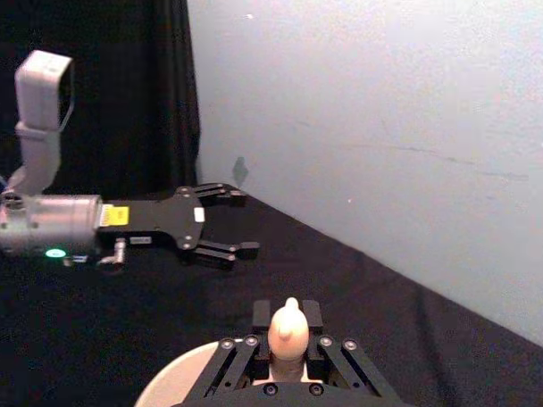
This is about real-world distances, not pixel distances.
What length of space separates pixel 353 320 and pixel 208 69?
0.69m

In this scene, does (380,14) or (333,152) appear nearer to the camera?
(380,14)

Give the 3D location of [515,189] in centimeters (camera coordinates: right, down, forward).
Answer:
(26.1, -1.5, 37.3)

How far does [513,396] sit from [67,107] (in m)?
0.45

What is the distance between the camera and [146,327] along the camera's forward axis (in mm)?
406

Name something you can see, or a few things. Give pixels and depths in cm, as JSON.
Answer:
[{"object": "black curtain", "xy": [121, 93], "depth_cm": 86.3}]

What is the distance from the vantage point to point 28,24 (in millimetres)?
723

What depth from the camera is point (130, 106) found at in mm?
887

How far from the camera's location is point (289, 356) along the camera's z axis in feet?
0.43

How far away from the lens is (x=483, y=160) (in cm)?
39.3

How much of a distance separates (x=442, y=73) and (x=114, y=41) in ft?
2.44

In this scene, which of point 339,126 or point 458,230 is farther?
point 339,126

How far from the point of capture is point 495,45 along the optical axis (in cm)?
36.0

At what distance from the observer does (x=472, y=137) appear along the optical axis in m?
0.40

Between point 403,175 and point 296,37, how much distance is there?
0.990ft

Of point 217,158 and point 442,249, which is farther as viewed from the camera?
point 217,158

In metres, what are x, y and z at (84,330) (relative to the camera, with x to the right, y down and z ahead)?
(-0.213, 0.145, 0.397)

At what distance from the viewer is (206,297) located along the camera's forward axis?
457mm
